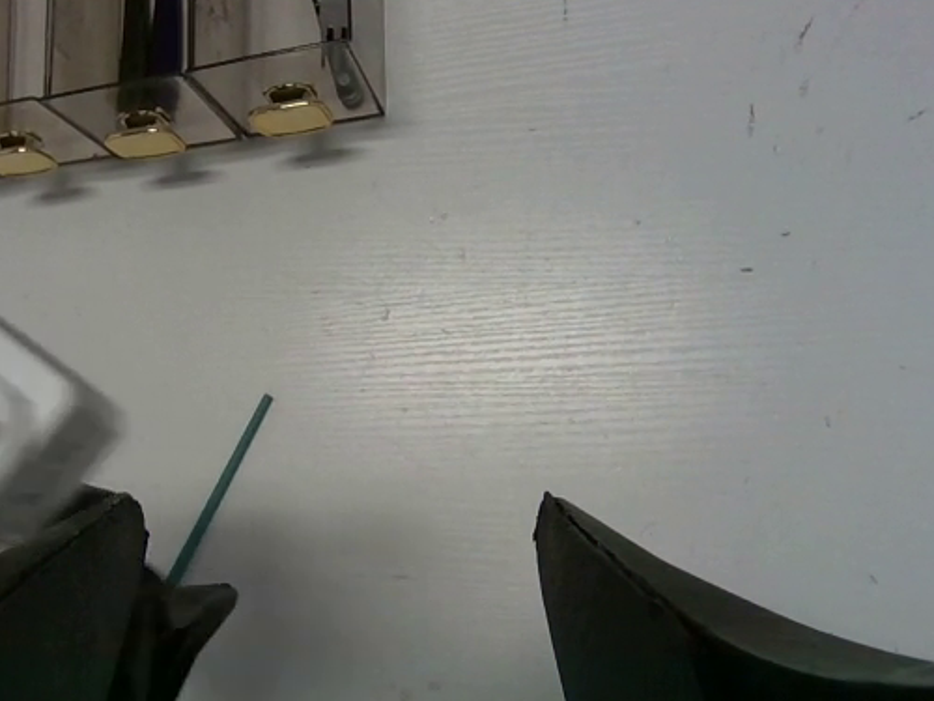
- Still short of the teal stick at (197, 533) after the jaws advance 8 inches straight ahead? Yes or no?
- No.
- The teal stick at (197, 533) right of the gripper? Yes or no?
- No.
